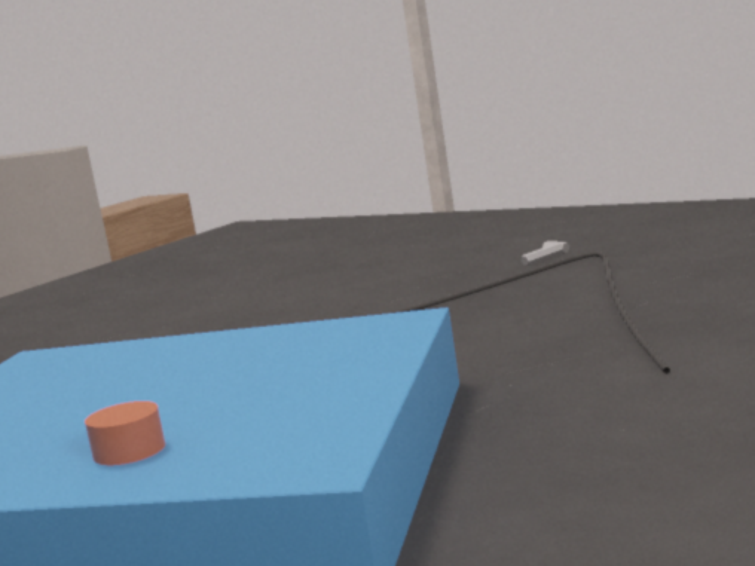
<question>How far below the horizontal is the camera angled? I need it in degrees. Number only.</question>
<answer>12</answer>
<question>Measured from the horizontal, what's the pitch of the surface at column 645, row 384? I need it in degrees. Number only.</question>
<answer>0</answer>
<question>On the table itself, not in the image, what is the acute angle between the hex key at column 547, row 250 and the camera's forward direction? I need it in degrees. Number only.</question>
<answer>50</answer>
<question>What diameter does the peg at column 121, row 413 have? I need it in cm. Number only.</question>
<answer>2.5</answer>
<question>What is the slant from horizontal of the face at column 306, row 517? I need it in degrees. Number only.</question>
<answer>90</answer>
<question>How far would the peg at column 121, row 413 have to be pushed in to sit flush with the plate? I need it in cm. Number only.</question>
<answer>1.3</answer>
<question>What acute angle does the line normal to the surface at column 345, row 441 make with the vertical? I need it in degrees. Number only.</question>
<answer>0</answer>
